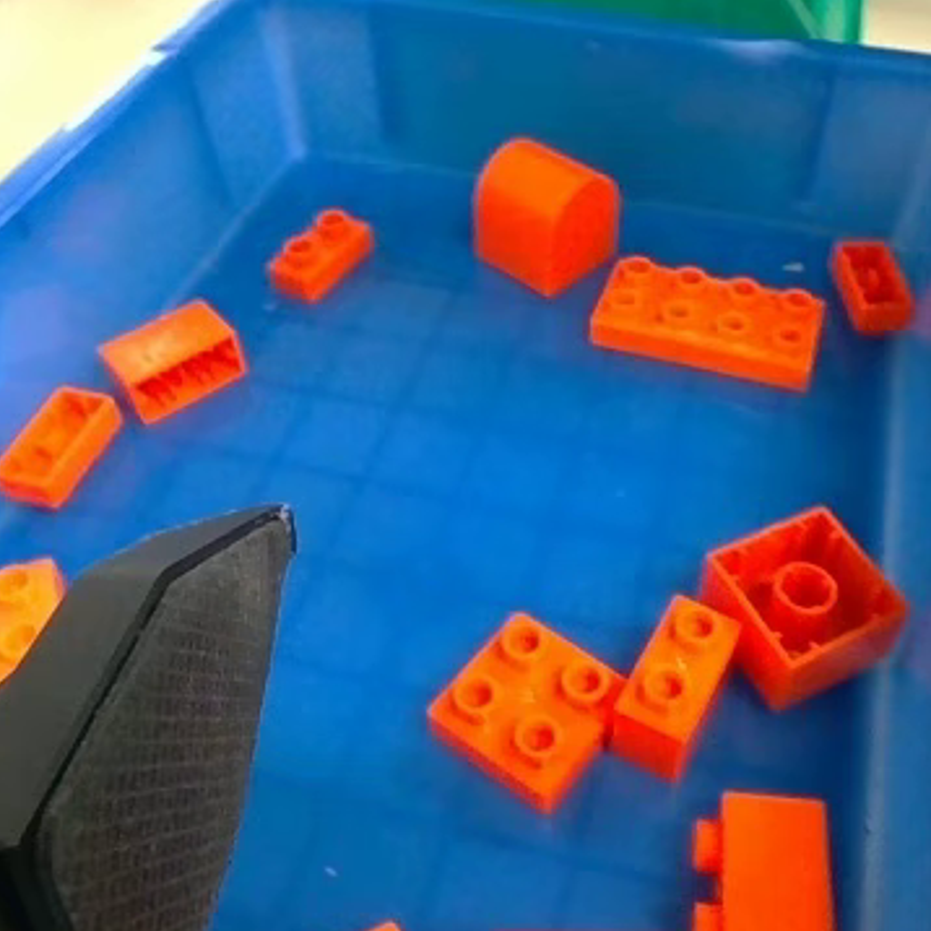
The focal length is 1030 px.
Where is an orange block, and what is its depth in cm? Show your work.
Pixel: (750, 331)
Endpoints: (601, 297), (815, 343)
Apparent size = √((815 − 601)² + (343 − 297)²) = 219 px
Physical size ≈ 5.8 cm
Depth = focal length × physical size ÷ apparent size = 1030 × 5.8 ÷ 219 = 27.3 cm
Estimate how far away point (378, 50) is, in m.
0.319
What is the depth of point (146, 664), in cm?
6.9
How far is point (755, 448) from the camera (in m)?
0.259
